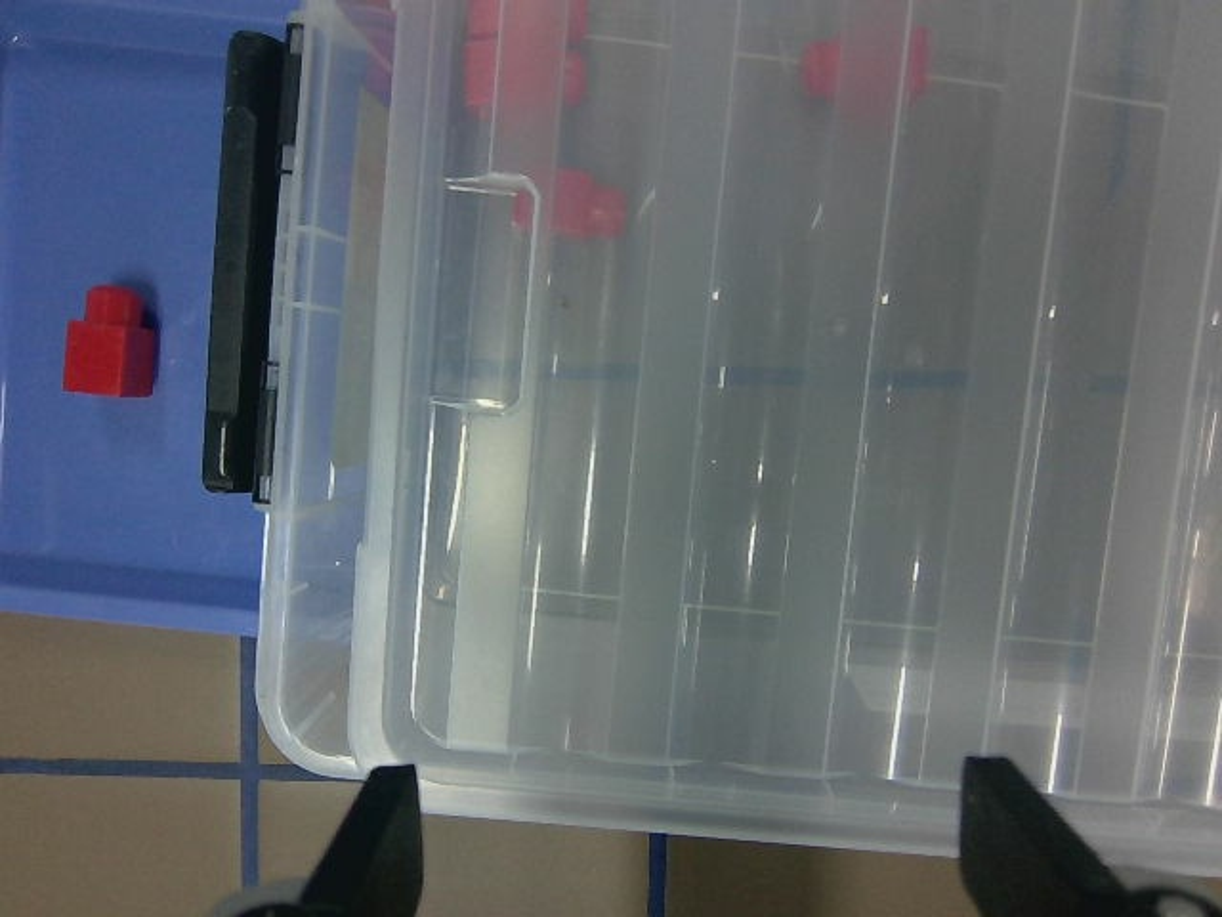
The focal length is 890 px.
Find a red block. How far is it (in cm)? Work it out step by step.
Position in the image: (111, 348)
Opposite edges: (106, 394), (116, 287)
Size in the image = √((116 - 106)² + (394 - 287)²) = 107 px
Real size ≈ 5.7 cm
Depth = focal length · real size / size in the image = 890 · 5.7 / 107 = 47.4 cm
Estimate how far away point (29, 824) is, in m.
0.51
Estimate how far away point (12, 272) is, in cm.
47.9
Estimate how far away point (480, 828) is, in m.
0.51
